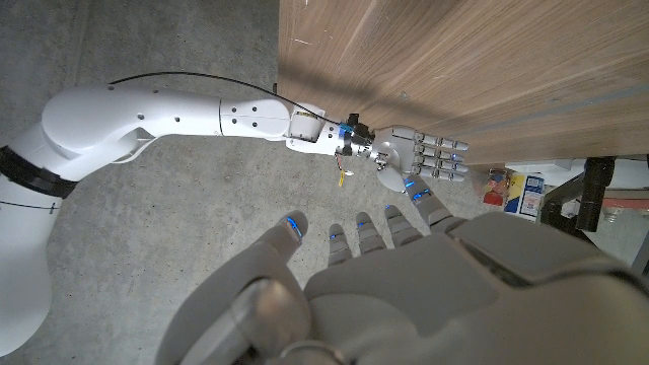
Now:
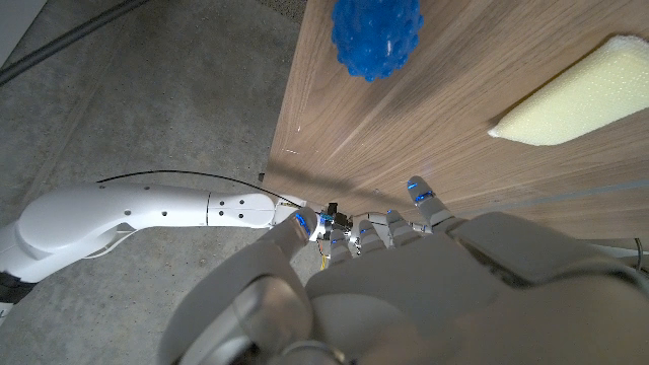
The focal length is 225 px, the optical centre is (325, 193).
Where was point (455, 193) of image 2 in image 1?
[501, 91]
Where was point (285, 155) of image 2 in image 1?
[296, 49]
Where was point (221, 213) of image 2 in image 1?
[234, 121]
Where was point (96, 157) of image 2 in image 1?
[112, 71]
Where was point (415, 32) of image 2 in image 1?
out of view
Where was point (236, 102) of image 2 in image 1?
[245, 0]
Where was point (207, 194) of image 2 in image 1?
[218, 100]
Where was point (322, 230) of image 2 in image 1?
[341, 144]
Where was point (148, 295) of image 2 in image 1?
[184, 206]
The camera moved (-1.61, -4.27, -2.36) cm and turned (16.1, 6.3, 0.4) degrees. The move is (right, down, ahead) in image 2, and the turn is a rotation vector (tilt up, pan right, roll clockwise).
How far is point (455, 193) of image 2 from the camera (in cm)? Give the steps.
Same point in image 1: (501, 91)
Lens distortion: small, but non-square pixels can throw off triangulation
Depth by eye ~ 44.5 cm
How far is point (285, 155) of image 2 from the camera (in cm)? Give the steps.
Same point in image 1: (296, 49)
Lens distortion: small, but non-square pixels can throw off triangulation
Depth by eye ~ 45.6 cm
